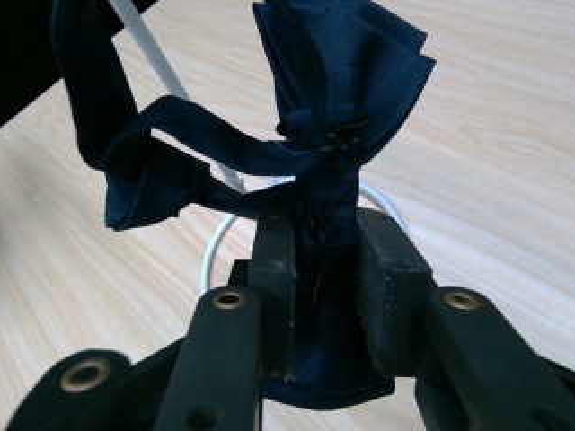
<question>Estimate depth: the dark blue cloth bow near (317, 135). (Unit: inches)</question>
<answer>3.5 inches</answer>
<question>Estimate depth: the spot at pixel (507, 279). (Unit: inches)</question>
<answer>8.1 inches</answer>
<question>Let me know the depth of the spot at pixel (207, 322). (Unit: inches)</question>
<answer>2.6 inches</answer>
<question>Quick one: depth of the spot at pixel (266, 27) in inches?</question>
<answer>3.5 inches</answer>
<question>How far is the spot at pixel (211, 354) from where the picture was taken in inches?</question>
<answer>2.3 inches</answer>
<question>Is it the spot at pixel (15, 162) or the spot at pixel (380, 61) that's closer to the camera?</question>
<answer>the spot at pixel (380, 61)</answer>
<question>Can you tell how far the spot at pixel (398, 406) is from the camera in inches?</question>
<answer>7.5 inches</answer>
